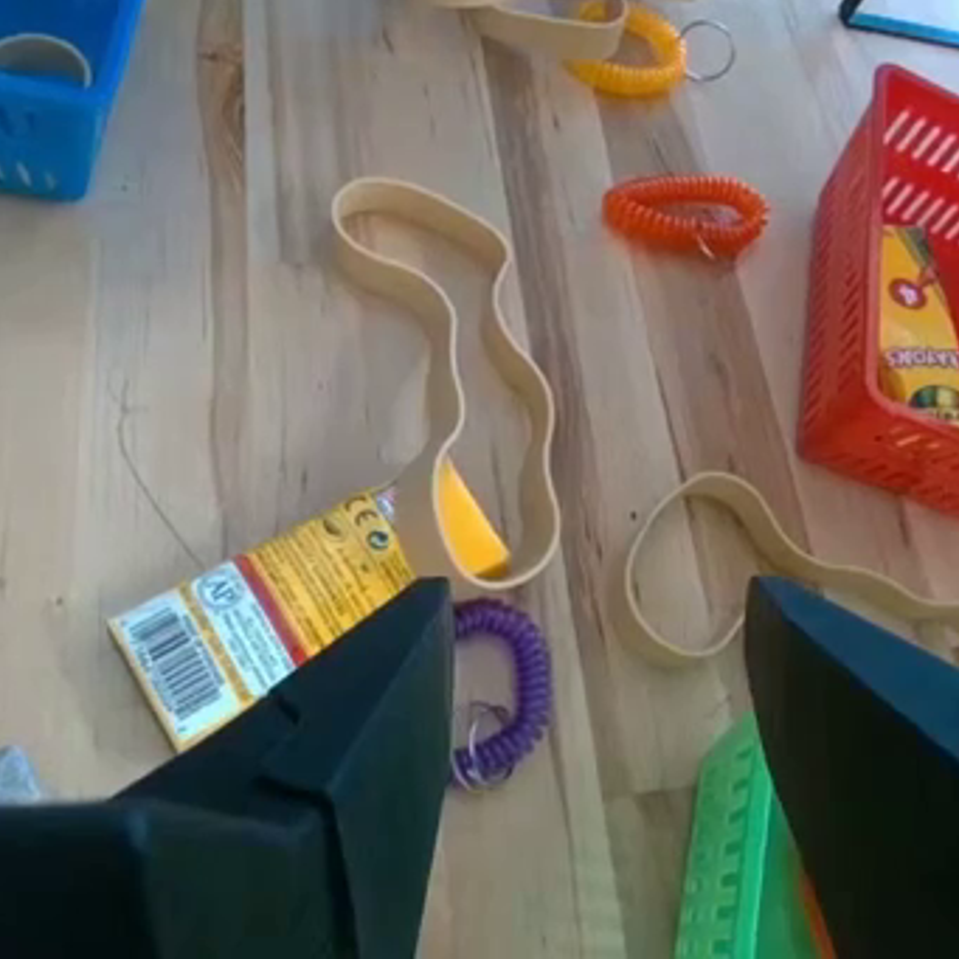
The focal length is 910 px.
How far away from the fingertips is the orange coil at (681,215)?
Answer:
26.2 cm
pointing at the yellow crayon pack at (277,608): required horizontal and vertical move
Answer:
Left: 7.4 cm and down: 6.0 cm
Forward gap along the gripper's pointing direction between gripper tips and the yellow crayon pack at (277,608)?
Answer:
10.0 cm
